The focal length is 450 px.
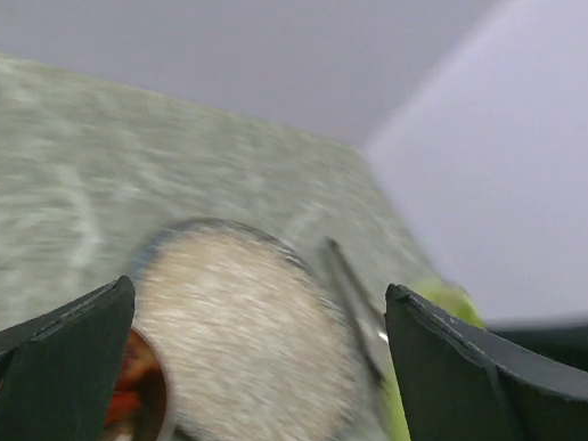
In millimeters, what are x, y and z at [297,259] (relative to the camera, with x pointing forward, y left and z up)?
(558, -5, -49)

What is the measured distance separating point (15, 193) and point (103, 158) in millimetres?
113

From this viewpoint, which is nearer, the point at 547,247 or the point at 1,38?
the point at 1,38

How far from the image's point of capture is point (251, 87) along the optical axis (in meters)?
0.732

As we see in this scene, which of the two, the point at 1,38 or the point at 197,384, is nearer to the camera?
the point at 197,384

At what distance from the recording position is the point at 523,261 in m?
0.788

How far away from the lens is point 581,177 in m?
0.737

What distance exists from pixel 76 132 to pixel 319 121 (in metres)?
0.501

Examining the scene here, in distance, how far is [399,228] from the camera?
859mm

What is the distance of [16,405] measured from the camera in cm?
8.0

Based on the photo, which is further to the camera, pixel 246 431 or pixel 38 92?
pixel 38 92

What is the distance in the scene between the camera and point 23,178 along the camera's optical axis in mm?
406

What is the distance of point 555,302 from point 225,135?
607mm

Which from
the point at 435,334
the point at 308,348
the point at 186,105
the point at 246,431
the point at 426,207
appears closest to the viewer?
the point at 435,334

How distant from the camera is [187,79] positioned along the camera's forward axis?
66.0 centimetres

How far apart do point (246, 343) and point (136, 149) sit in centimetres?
26.9

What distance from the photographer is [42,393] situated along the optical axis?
0.293 ft

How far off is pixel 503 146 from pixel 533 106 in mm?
80

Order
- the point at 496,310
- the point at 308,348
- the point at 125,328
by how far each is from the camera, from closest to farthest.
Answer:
the point at 125,328, the point at 308,348, the point at 496,310

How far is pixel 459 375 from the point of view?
0.090 meters

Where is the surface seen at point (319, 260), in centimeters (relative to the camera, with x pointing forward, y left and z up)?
(62.3, -3.5, -5.6)

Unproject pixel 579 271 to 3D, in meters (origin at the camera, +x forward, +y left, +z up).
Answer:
(0.732, -0.461, -0.083)

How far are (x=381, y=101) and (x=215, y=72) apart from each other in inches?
15.10
